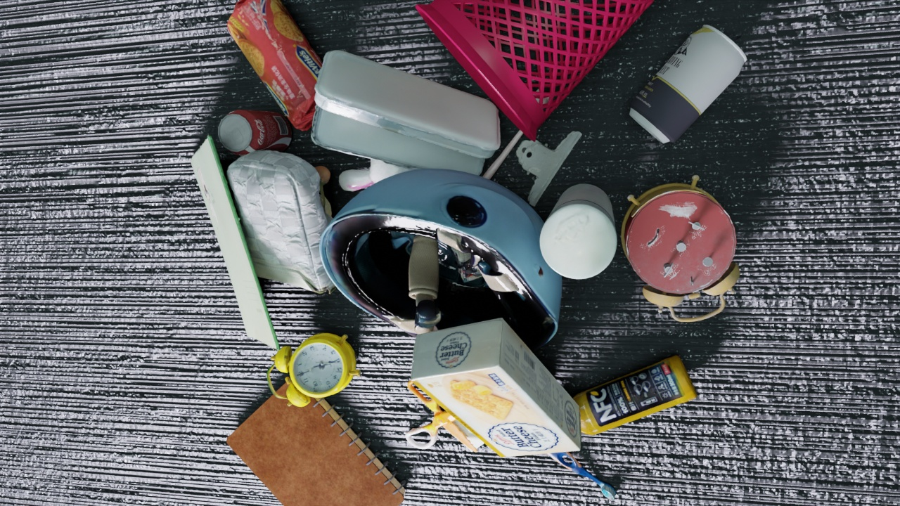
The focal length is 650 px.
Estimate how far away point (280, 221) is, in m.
0.716
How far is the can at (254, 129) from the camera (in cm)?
78.4
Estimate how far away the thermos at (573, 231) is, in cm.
65.1
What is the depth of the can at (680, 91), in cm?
68.0
